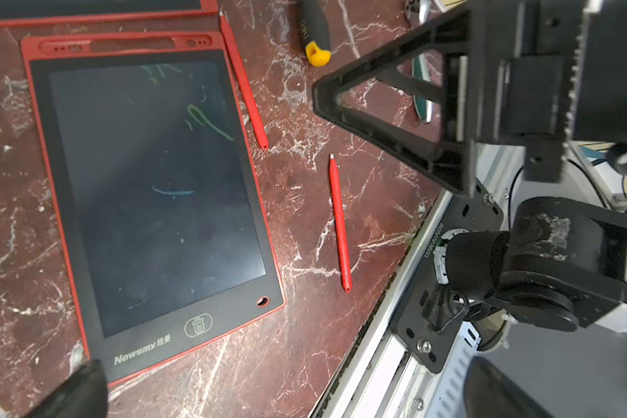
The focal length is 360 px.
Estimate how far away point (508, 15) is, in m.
0.118
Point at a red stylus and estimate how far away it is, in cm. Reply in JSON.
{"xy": [334, 168], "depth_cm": 34.3}
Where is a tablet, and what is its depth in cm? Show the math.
Position in the image: (136, 107)
Edges: (118, 33), (190, 349)
Size in the image = √((190 − 118)² + (349 − 33)²) = 324 px
Real size ≈ 22.6 cm
Depth = focal length × real size ÷ size in the image = 360 × 22.6 ÷ 324 = 25.1 cm
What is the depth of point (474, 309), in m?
0.359
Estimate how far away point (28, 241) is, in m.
0.231
